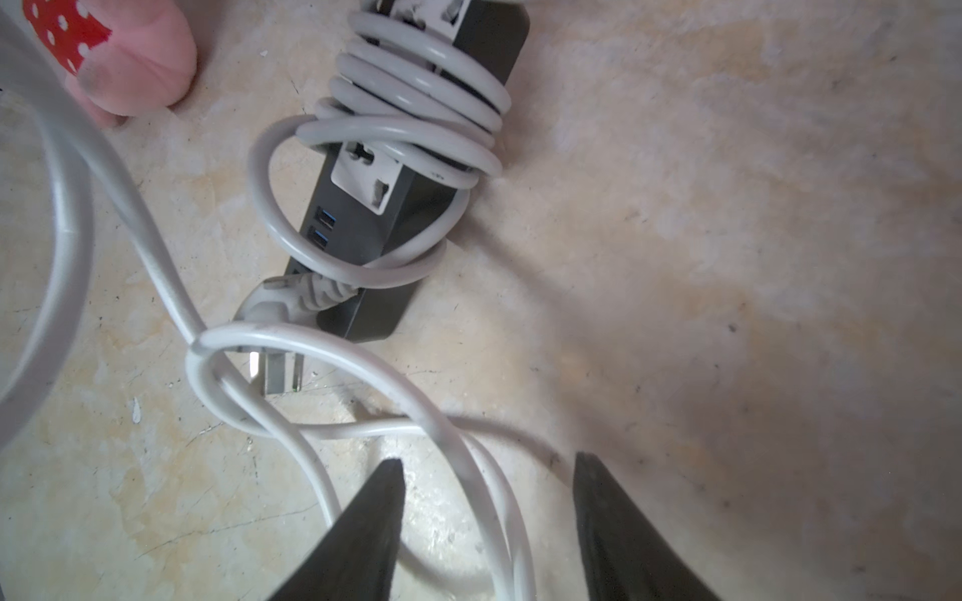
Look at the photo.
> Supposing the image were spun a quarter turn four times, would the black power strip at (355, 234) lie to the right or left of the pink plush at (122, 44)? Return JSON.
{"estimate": "right"}
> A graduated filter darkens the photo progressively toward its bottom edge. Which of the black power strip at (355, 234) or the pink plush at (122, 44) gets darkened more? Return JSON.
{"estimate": "the black power strip"}
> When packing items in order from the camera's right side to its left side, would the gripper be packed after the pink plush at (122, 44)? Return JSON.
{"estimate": "no"}
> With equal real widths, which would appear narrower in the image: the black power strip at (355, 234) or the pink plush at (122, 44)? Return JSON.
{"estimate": "the pink plush"}
